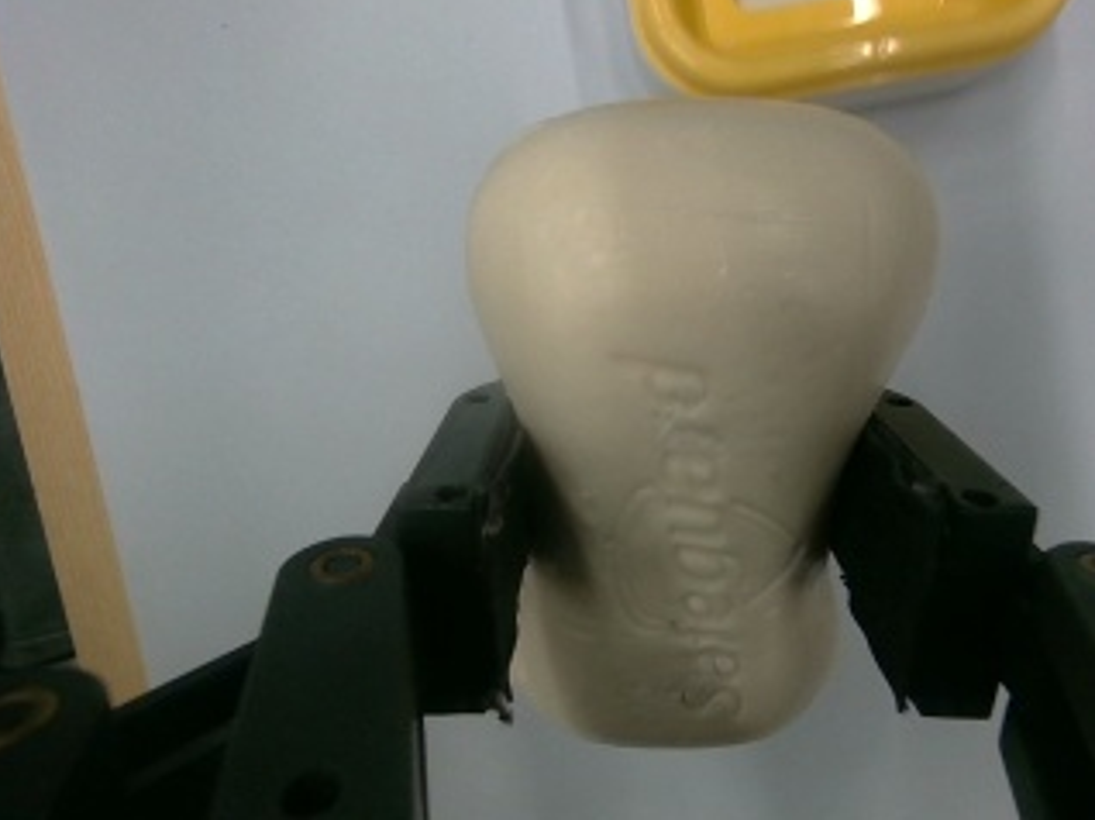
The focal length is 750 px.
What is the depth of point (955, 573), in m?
0.072
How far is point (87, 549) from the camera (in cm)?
22.0
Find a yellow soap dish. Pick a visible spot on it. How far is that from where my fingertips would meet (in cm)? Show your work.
Where the fingertips would meet: pixel (664, 449), depth ~ 11.2 cm
Yellow soap dish: pixel (731, 43), depth ~ 15.5 cm
Forward = object depth - fingertip depth = 15.5 - 11.2 = 4.3 cm
Right of the fingertips ~ 1.8 cm
Down from the fingertips ~ -8.2 cm
Straight-line distance = sqrt(forward**2 + right**2 + down**2) = sqrt(4.3**2 + 1.8**2 + (-8.2)**2) = 9.4 cm
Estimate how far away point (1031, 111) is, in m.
0.191
